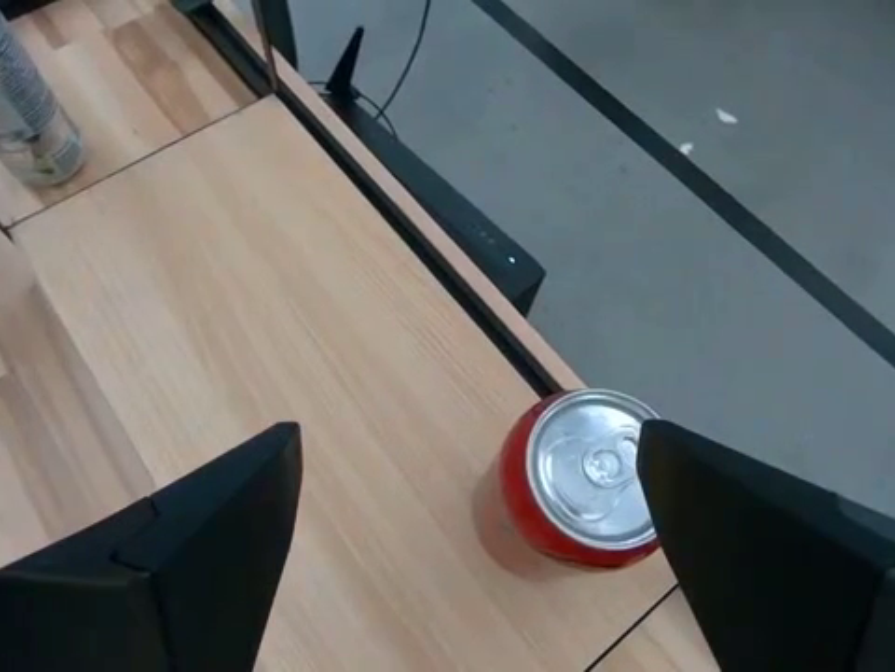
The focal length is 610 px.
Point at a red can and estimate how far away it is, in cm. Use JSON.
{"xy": [567, 456], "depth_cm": 20.7}
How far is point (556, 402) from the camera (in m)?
0.215
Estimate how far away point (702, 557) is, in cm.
8.8
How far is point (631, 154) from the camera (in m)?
1.539
